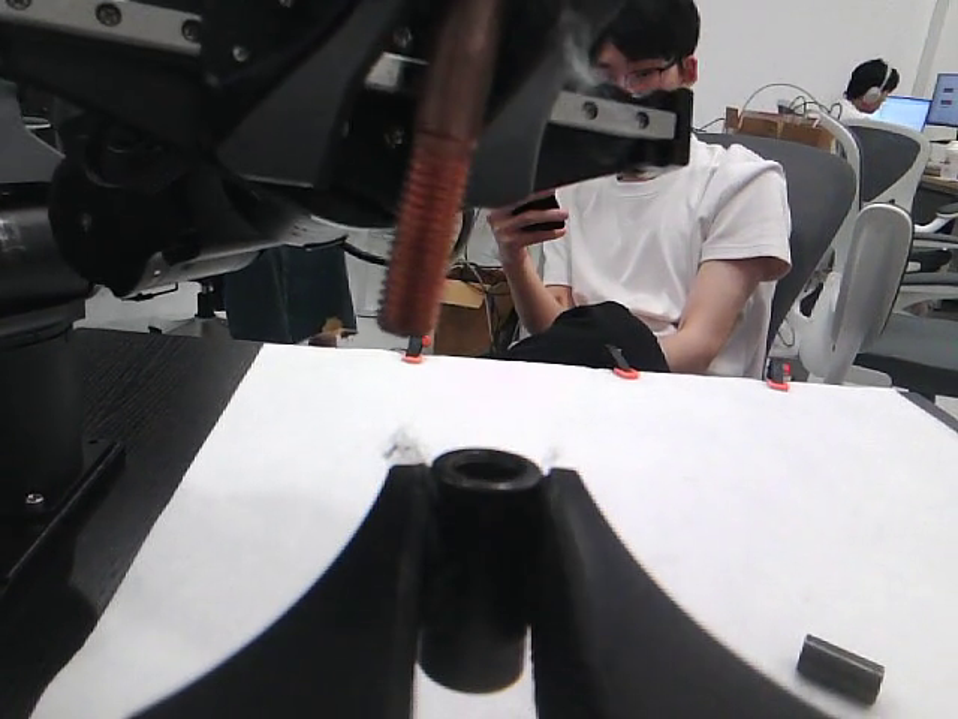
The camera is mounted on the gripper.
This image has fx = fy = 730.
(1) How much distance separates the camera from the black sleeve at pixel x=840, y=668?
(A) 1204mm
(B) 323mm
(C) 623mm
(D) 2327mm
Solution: (B) 323mm
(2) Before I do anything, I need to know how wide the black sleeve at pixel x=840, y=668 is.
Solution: 20mm
